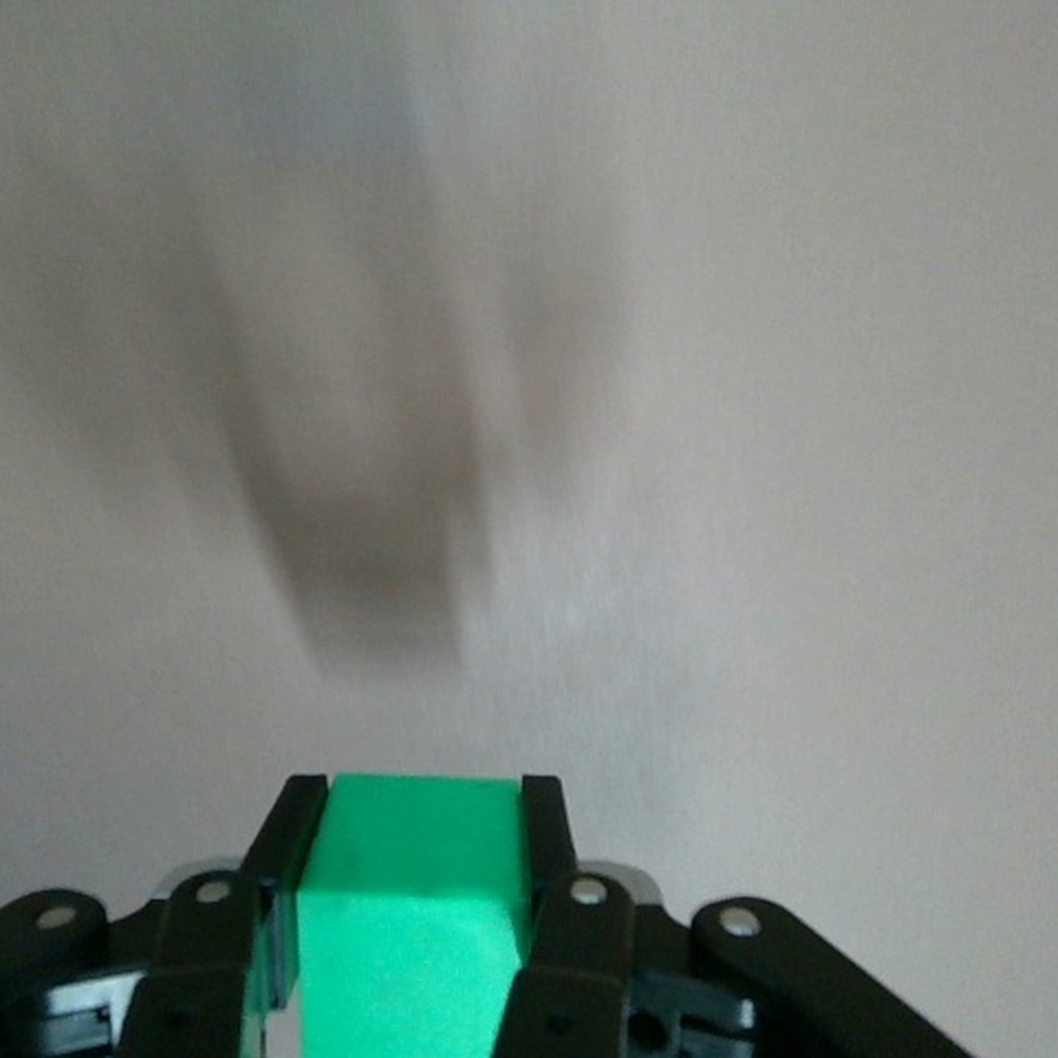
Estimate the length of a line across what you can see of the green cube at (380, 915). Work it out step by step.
Physical span ≈ 3.1 cm
Edges: (298, 915), (527, 915)
Span in the image = 527 - 298 = 229 px
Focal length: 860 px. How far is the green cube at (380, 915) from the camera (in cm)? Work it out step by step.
Depth = focal length × physical span / span in the image = 860 × 3.1 / 229 = 11.6 cm
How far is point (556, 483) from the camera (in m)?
0.178
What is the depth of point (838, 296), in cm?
16.3
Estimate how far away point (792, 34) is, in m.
0.147
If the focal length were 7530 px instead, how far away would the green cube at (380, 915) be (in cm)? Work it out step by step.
Depth = focal length × physical span / span in the image = 7530 × 3.1 / 229 = 101.9 cm
